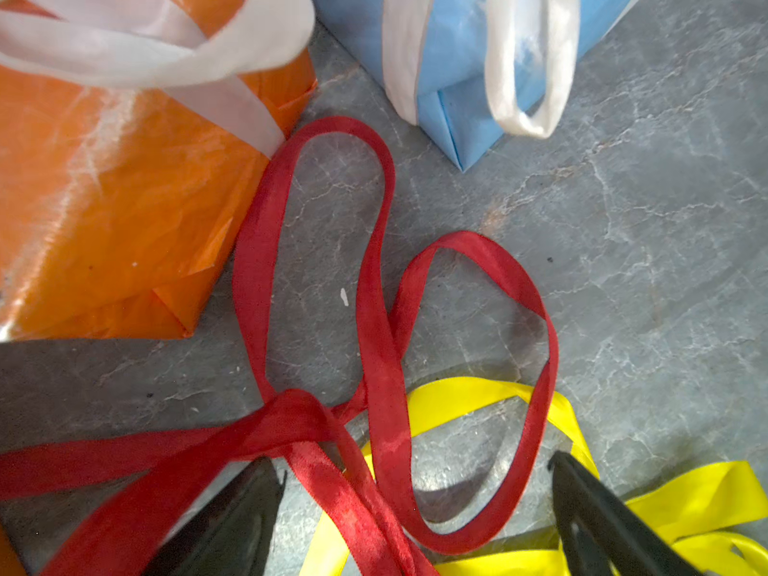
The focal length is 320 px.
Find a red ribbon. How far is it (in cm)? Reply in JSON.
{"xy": [379, 521], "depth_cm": 15.2}
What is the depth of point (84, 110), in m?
0.083
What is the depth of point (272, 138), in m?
0.137
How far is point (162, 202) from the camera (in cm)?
10.3
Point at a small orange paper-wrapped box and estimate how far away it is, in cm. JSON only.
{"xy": [107, 195], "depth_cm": 9.0}
